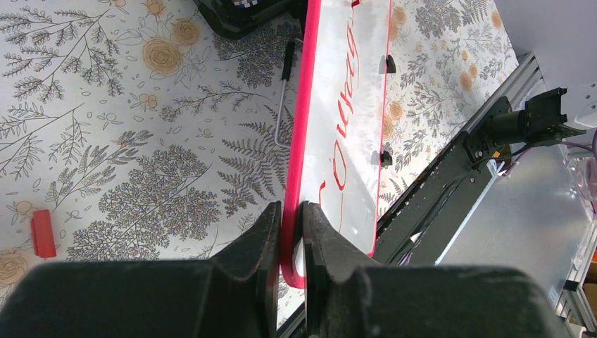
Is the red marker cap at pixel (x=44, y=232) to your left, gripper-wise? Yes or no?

yes

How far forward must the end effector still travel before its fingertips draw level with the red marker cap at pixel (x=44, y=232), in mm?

45 millimeters in the pointing direction.

